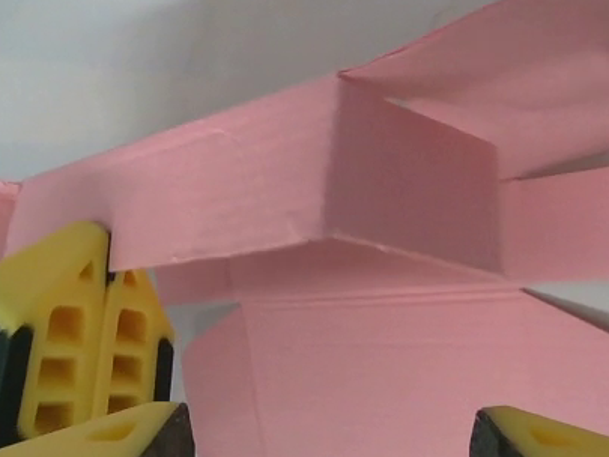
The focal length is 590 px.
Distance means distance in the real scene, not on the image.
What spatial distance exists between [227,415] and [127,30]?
21.6 centimetres

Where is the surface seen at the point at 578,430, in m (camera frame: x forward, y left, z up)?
(0.079, -0.037, -0.027)

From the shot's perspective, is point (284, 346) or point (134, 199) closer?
point (134, 199)

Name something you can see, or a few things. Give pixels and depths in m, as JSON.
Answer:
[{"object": "paper box", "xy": [402, 372], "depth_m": 0.240}, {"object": "worktop", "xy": [146, 11], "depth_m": 0.316}]

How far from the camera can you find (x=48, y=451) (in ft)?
0.243

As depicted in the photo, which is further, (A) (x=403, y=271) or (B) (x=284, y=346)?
(B) (x=284, y=346)

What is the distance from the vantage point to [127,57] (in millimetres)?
331

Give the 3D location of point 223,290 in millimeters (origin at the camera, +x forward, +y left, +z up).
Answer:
(302, 41, -32)

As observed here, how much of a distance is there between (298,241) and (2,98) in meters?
0.384

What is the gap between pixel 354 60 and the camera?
0.784ft

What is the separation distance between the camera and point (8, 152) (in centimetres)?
42.9

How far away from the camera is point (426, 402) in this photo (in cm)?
23.5

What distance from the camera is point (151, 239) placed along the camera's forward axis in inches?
6.24

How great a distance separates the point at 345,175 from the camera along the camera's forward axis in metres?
0.124

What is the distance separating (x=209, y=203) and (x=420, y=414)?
140 mm

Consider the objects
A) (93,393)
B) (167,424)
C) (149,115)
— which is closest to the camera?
(167,424)

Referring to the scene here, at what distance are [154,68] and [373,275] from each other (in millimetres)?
169

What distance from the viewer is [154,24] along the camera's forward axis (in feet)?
1.031
